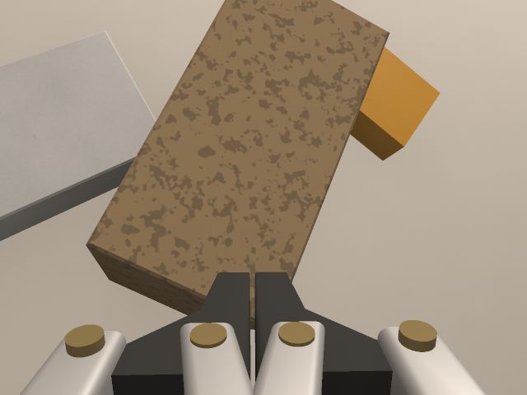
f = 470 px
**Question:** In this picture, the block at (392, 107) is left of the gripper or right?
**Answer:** Right.

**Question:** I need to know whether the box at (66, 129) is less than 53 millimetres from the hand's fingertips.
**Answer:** No.

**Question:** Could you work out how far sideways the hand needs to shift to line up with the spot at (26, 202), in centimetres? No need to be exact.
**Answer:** Left 8 centimetres.

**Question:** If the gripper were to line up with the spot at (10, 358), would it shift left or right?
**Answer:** Left.

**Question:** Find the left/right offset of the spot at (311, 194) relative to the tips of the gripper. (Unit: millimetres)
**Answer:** Right 16 millimetres.

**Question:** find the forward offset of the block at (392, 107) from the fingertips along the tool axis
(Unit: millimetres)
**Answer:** 156 millimetres.

